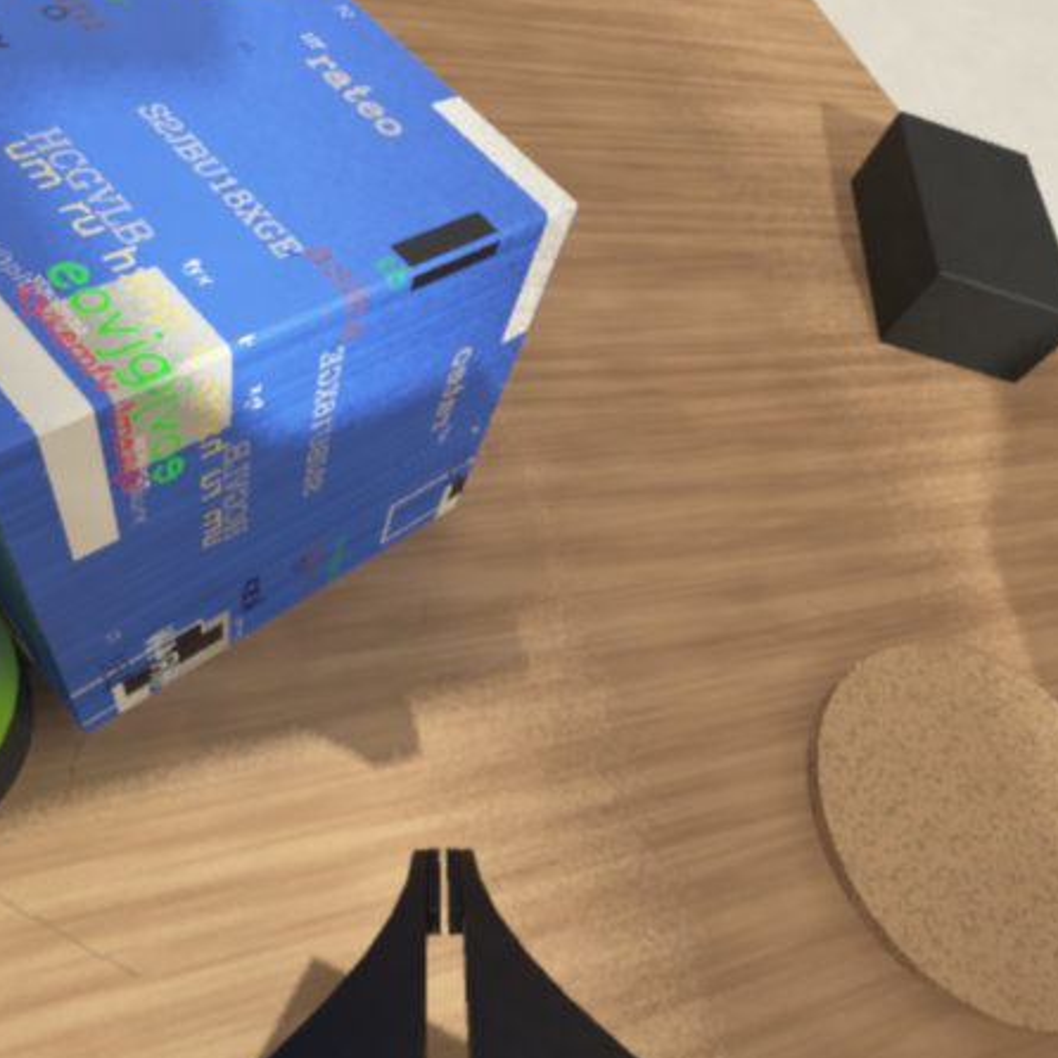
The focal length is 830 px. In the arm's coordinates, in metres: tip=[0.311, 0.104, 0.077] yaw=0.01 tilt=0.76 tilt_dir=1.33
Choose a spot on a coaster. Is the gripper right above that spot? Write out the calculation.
Coaster: pixel (971, 833)
Spot straight below the gripper: (420, 880)
Error right in the picture ≈ 0.122 m
Error up in the picture ≈ 0.013 m
Picture right, in the arm's axes = (cos(yaw), sin(yaw)) = (cos(0.01), sin(0.01)) = (1.000, 0.010)
Picture up, in the arm's axes = (-sin(yaw), cos(yaw)) = (-0.010, 1.000)
Move = error right · picture right + error up · picture up = 0.122 · (1.000, 0.010) + 0.013 · (-0.010, 1.000) = (0.122, 0.014) m
Goal = tip + move = (0.311, 0.104) + (0.122, 0.014) = (0.433, 0.118) m
Distance to move = √(0.122² + 0.014²) = 0.123 m
Lined up (within 0.02 m)? 0.123 ≥ 0.02, so no
